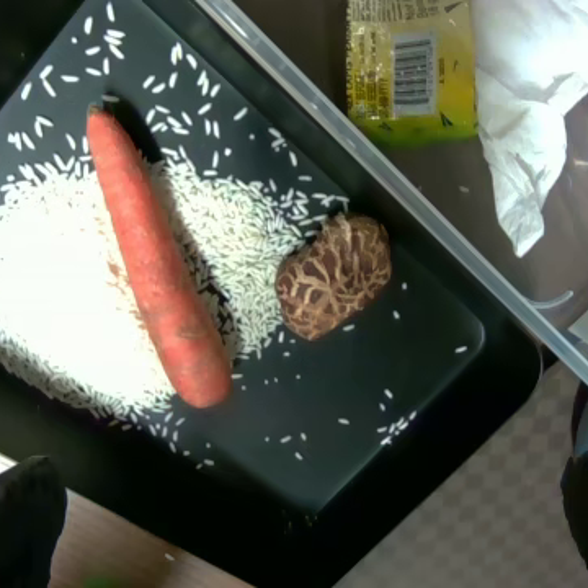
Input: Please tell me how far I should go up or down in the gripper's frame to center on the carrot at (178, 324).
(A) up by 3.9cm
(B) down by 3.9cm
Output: (B)
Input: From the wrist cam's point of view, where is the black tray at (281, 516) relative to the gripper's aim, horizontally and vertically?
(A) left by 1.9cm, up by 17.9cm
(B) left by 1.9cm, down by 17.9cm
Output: (B)
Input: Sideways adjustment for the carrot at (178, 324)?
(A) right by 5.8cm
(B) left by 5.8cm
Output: (B)
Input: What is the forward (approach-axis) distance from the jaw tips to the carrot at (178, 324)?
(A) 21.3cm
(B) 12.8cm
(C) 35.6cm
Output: (B)
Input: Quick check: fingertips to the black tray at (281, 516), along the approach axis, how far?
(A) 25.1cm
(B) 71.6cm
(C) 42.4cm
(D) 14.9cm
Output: (D)
